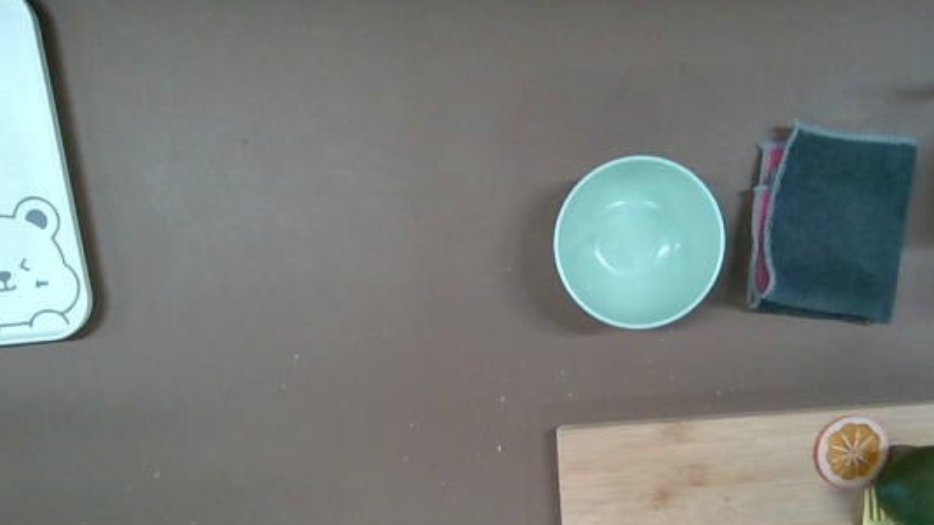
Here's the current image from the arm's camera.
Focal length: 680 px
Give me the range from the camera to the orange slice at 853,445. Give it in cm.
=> It's roughly 53.1 cm from the lens.
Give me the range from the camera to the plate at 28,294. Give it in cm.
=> It's roughly 53.1 cm from the lens.
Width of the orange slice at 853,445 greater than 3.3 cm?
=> Yes
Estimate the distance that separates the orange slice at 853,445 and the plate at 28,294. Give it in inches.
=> 26.2 in
